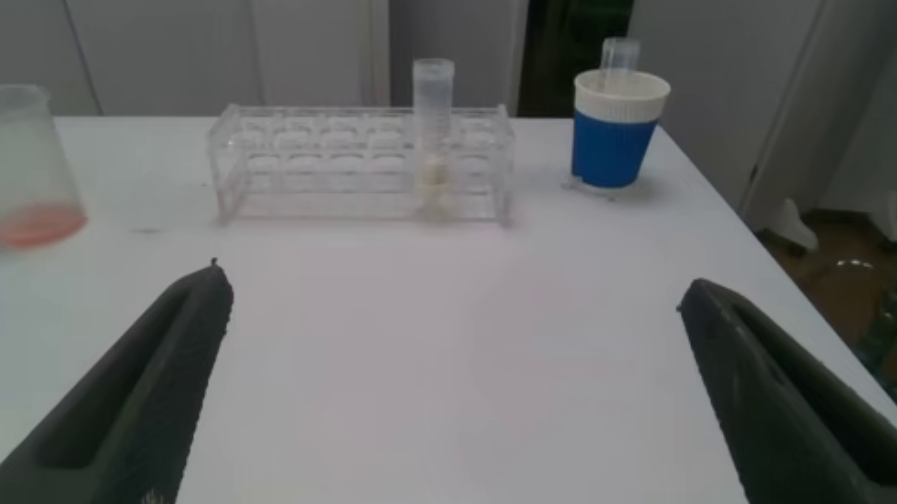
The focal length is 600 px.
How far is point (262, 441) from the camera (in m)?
0.313
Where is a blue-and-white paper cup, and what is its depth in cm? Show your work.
Pixel: (616, 117)
Endpoints: (619, 187), (622, 74)
Size in pixels = √((622 - 619)² + (187 - 74)²) = 113 px
True size ≈ 9.5 cm
Depth = focal length · true size / size in pixels = 600 · 9.5 / 113 = 50.4 cm
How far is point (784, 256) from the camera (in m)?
1.666
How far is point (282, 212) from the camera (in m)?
0.494
